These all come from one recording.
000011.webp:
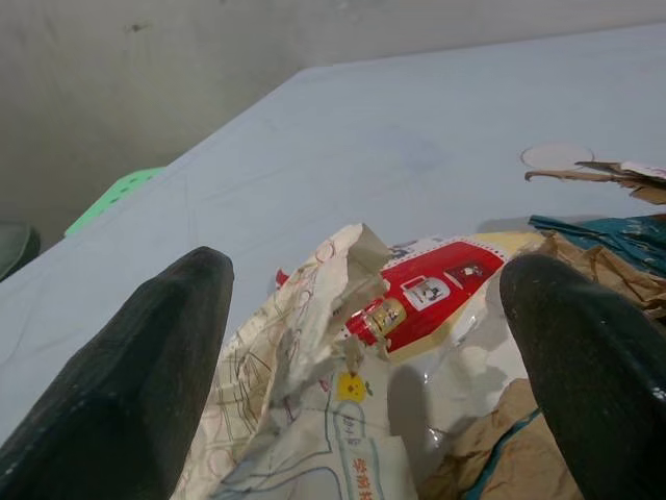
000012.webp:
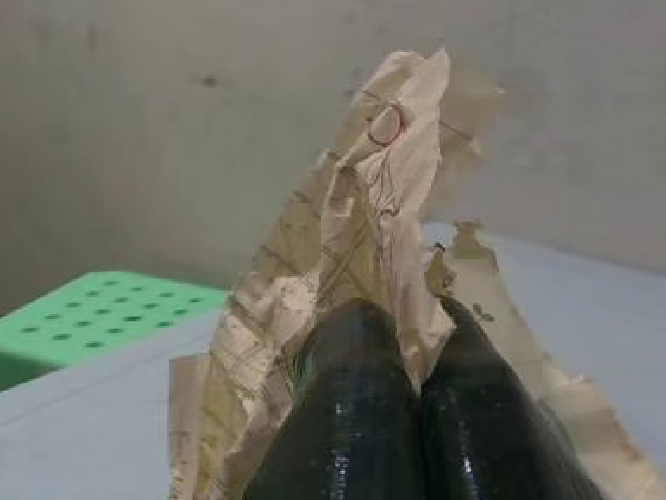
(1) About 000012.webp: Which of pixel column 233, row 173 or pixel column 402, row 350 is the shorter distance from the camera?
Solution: Pixel column 402, row 350
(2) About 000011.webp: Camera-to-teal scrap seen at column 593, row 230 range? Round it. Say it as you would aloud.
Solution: Twenty-one centimetres
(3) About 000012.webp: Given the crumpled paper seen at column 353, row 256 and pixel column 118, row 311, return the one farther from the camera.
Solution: Pixel column 118, row 311
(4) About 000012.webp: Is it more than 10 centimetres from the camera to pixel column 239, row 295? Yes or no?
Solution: Yes
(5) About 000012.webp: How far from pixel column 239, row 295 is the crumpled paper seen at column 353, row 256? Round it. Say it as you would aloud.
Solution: Five centimetres
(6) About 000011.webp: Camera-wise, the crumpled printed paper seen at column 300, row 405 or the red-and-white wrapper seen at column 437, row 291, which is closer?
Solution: The crumpled printed paper
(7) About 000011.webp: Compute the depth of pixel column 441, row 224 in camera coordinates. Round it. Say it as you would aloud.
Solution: Twenty-eight centimetres
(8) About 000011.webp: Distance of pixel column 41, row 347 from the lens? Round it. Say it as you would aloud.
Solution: Twenty-six centimetres
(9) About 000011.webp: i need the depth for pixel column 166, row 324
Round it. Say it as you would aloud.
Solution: Seven centimetres
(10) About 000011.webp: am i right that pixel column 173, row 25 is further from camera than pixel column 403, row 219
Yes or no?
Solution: Yes
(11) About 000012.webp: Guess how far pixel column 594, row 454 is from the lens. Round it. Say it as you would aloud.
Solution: Eleven centimetres
